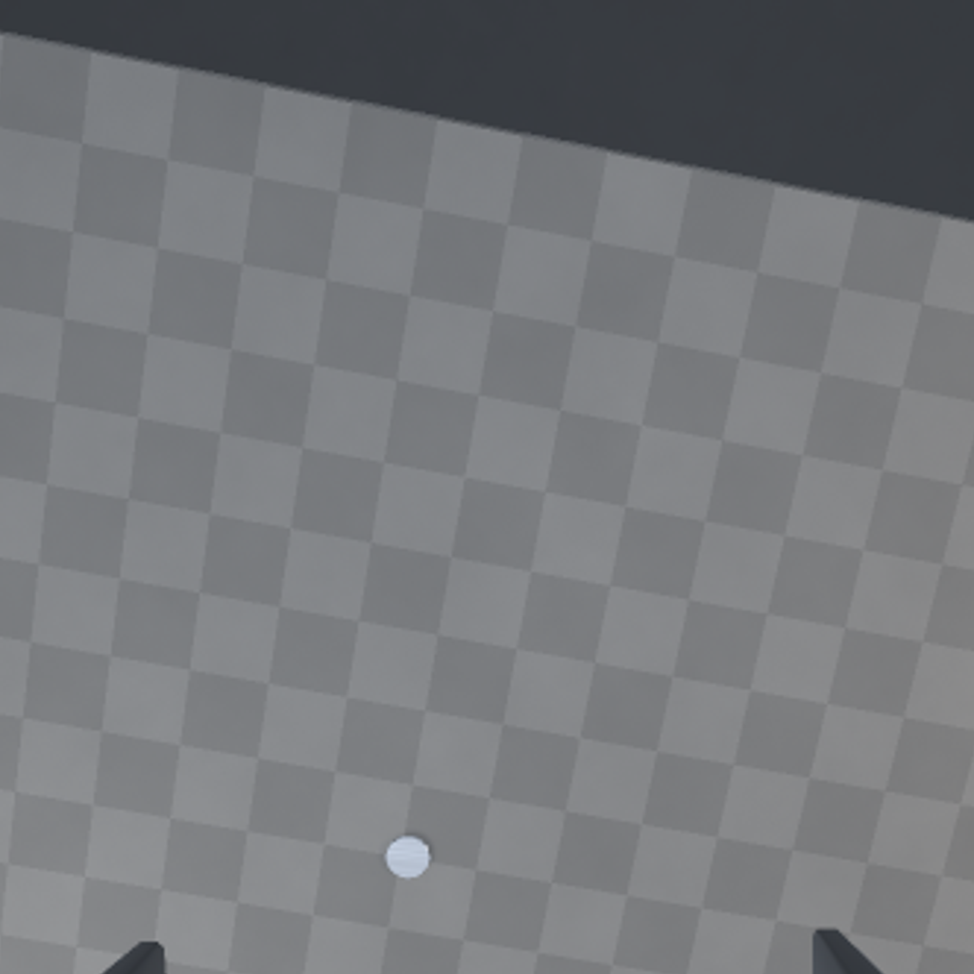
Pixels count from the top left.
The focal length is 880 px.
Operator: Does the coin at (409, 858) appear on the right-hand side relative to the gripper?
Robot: no
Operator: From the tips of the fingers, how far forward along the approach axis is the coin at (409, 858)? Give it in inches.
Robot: 9.5 inches
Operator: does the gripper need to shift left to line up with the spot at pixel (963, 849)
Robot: no
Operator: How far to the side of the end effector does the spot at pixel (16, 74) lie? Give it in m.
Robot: 0.200 metres to the left
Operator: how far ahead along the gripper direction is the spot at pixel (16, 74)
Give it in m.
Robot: 0.247 metres
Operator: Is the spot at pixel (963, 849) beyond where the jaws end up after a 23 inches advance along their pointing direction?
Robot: no
